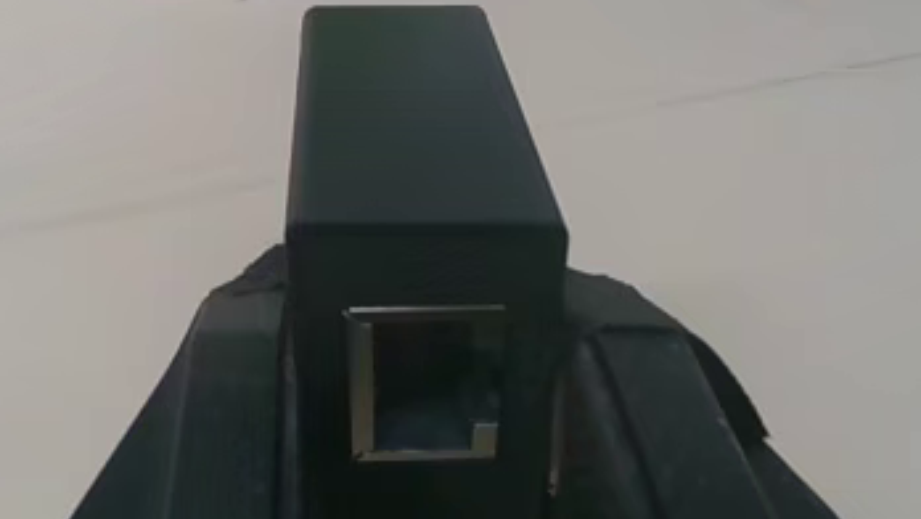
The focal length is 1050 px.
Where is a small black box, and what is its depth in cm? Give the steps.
Position in the image: (427, 229)
Endpoints: (297, 378), (551, 378)
Apparent span = 551 − 297 = 254 px
True span ≈ 1.9 cm
Distance from the camera = focal length × true span ÷ apparent span = 1050 × 1.9 ÷ 254 = 7.9 cm
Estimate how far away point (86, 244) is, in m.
0.206
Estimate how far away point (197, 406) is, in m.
0.070
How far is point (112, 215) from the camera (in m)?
0.212
